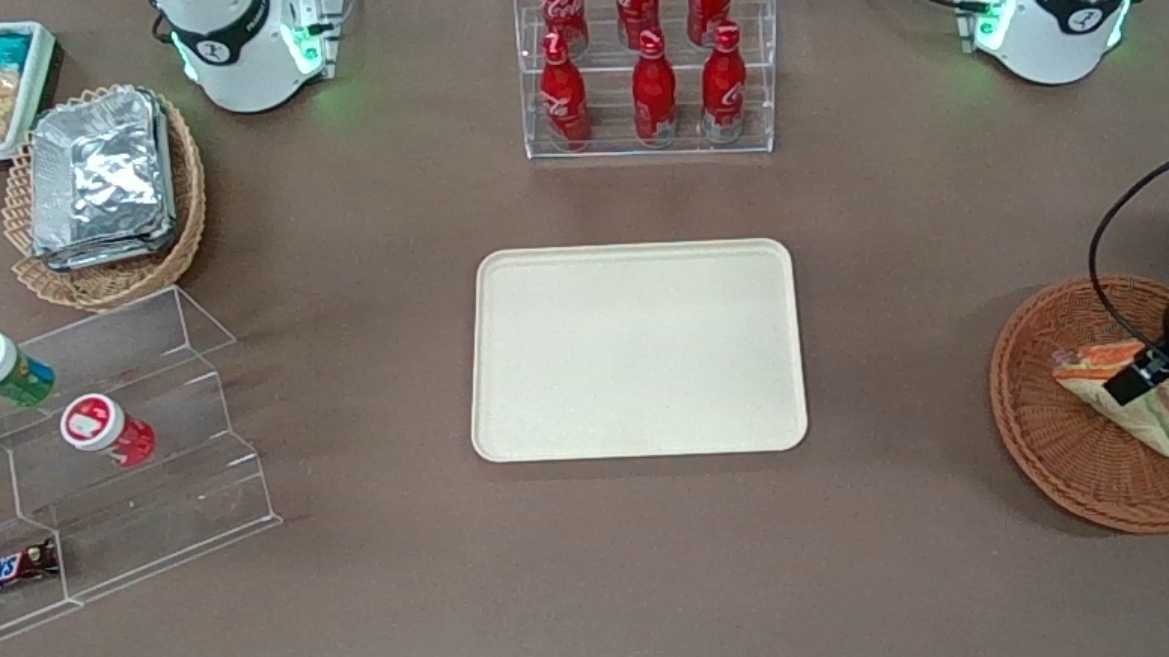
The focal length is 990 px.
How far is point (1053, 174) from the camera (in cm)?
121.1
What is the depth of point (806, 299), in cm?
116.0
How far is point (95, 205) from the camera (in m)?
1.195
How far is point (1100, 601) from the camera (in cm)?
101.8
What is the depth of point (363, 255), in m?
1.215
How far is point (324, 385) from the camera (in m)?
1.152
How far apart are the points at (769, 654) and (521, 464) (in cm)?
33.2
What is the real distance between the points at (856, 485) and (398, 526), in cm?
49.9
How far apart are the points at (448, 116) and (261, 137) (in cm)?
24.6
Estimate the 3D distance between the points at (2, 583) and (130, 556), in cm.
12.2
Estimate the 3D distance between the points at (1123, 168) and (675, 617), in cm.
76.6
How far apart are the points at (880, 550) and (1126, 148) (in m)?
0.598
